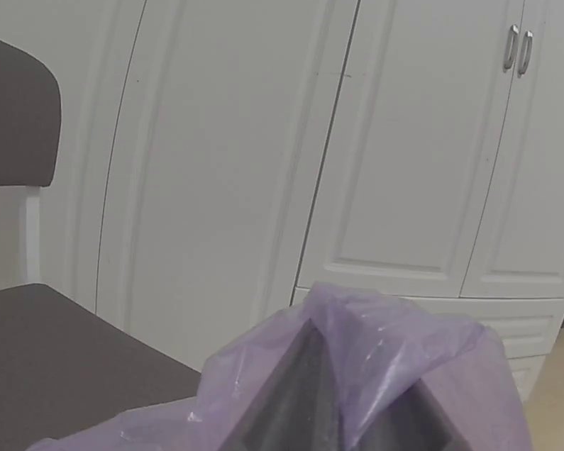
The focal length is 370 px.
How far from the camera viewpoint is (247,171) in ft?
2.295

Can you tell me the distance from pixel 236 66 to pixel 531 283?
90.1 cm

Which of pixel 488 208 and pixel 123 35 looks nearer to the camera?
pixel 123 35

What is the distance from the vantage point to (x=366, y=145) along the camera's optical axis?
2.303 feet

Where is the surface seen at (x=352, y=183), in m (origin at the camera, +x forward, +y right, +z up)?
(0.724, 0.141, 0.082)

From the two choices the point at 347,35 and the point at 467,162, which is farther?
the point at 467,162

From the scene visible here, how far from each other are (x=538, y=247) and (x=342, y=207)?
21.74 inches

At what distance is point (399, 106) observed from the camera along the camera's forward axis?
2.236 feet

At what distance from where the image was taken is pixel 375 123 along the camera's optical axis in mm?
689

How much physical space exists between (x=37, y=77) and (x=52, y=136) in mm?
95

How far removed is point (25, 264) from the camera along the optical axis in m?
0.571

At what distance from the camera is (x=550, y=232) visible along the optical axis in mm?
816

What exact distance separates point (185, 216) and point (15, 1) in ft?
1.813

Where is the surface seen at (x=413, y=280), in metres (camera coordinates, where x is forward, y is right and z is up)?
(0.807, 0.291, -0.132)

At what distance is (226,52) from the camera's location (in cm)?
62.7

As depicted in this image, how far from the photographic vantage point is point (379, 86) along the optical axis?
2.186 ft

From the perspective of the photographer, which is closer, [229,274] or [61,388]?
[61,388]

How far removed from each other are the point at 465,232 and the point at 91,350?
747 mm

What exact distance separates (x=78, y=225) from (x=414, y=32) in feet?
2.564

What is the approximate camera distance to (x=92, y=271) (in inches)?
29.17

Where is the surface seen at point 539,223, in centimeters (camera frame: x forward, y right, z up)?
(80.3, 64.4, -2.6)

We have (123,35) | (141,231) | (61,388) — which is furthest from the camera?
(141,231)

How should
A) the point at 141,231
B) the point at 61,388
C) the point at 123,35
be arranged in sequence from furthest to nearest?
the point at 141,231
the point at 123,35
the point at 61,388
